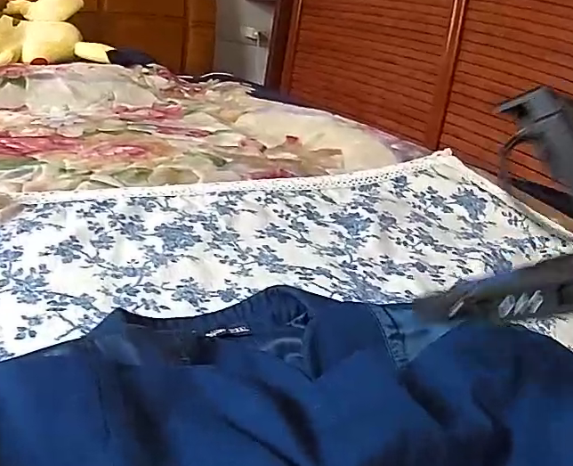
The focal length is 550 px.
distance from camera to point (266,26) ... 213 centimeters
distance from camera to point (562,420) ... 32 centimeters
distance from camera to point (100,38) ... 167 centimeters
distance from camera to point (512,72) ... 105 centimeters
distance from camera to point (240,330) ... 39 centimeters
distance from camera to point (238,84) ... 168 centimeters
